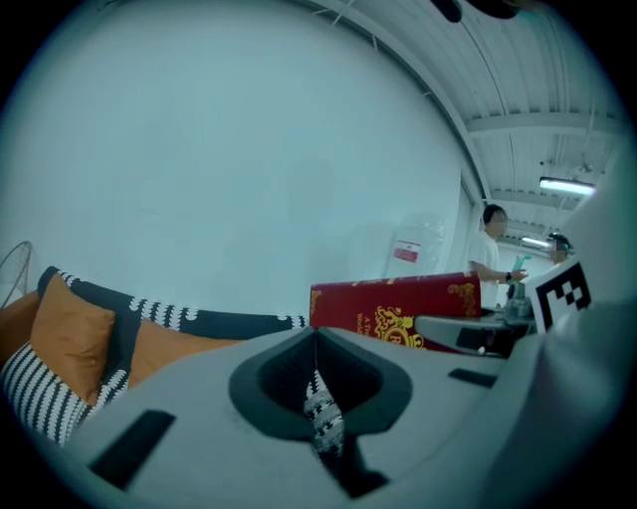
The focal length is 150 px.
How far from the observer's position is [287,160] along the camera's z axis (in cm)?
52.8

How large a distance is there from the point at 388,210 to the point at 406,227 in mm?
151

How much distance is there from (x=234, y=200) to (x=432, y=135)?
157.5 centimetres

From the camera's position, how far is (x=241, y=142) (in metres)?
0.44

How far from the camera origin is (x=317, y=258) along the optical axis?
0.67 m

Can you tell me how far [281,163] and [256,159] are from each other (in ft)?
0.31

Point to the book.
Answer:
(394, 309)

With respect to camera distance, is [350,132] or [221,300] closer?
[221,300]

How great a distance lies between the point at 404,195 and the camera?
2.747ft

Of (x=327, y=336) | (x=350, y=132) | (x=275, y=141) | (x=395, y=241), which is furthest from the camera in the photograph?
(x=395, y=241)

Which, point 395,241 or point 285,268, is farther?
point 395,241

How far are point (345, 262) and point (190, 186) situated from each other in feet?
2.40

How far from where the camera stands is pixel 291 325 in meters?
0.64

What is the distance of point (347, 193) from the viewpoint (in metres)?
0.67

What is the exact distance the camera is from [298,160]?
0.55m

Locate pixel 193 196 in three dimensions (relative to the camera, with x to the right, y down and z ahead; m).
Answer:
(-0.435, -0.208, 0.419)

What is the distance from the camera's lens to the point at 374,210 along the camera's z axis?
2.474ft

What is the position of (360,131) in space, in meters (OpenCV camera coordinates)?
(0.220, -0.636, 0.625)
